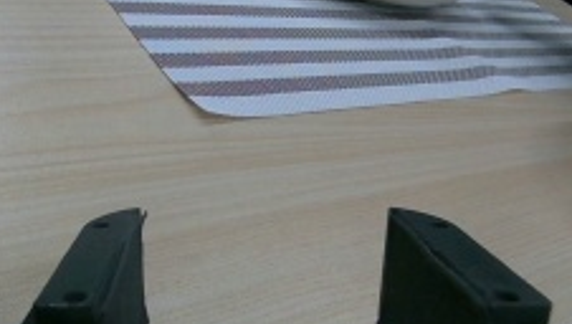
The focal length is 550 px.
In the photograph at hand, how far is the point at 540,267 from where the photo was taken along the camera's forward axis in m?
0.228

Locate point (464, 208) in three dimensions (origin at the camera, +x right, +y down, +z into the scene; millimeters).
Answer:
(74, 20, 240)

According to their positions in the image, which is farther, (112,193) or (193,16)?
(193,16)

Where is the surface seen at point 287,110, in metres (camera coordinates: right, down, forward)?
(0.000, -0.022, 0.247)

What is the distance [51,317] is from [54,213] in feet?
0.312

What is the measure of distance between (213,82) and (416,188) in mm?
98

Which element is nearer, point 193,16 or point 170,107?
point 170,107

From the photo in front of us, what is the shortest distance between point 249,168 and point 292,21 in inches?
5.61

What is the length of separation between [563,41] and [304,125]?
1.132 feet

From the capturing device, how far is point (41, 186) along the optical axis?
0.526 feet

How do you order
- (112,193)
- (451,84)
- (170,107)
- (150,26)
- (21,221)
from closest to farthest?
(21,221) → (112,193) → (170,107) → (150,26) → (451,84)

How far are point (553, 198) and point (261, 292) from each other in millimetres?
176

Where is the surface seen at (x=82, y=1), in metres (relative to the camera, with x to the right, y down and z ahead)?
(-0.095, -0.075, 0.254)

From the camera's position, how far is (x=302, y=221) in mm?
194

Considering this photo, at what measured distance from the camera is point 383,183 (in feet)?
0.760

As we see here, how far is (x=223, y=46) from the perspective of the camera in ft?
0.887

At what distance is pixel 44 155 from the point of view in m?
0.171

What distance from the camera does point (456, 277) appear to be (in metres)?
0.079

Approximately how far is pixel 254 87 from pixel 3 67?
0.105 meters

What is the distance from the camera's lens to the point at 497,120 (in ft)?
1.058

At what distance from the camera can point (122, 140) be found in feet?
0.626

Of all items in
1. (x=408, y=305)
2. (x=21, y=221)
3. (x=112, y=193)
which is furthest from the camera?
(x=112, y=193)

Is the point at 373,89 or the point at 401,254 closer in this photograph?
the point at 401,254
